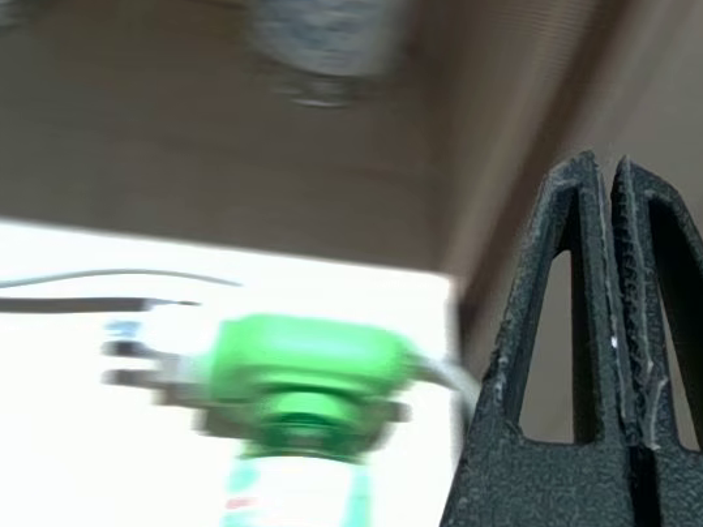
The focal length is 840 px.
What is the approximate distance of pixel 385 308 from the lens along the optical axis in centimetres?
35.2

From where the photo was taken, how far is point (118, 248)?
35.0 centimetres

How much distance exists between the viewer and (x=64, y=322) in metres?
0.328

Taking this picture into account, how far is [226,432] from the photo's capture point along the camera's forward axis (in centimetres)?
31.7

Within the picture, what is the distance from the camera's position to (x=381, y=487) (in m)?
0.306

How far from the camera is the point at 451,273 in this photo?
368 mm

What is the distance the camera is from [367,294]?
1.165 ft
